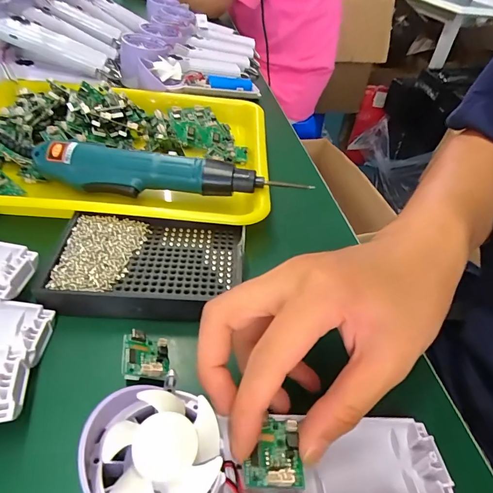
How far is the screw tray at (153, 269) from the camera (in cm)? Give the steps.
Edge pixels: (52, 261), (242, 279)
Physical size parallel to the image plane ≈ 14.3 cm
Size in the image = √((242 − 52)² + (279 − 261)²) = 191 px
Focal length ≈ 360 px
Depth = focal length × physical size / size in the image = 360 × 14.3 / 191 = 27.0 cm
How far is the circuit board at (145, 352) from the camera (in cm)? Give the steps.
Edge pixels: (137, 329), (137, 381)
Physical size parallel to the image plane ≈ 3.2 cm
Size in the image = 381 − 329 = 52 px
Depth = focal length × physical size / size in the image = 360 × 3.2 / 52 = 22.2 cm
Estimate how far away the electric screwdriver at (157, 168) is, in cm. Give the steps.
Edge pixels: (32, 151), (313, 188)
Physical size parallel to the image plane ≈ 25.3 cm
Size in the image = √((313 − 32)² + (188 − 151)²) = 283 px
Depth = focal length × physical size / size in the image = 360 × 25.3 / 283 = 32.2 cm
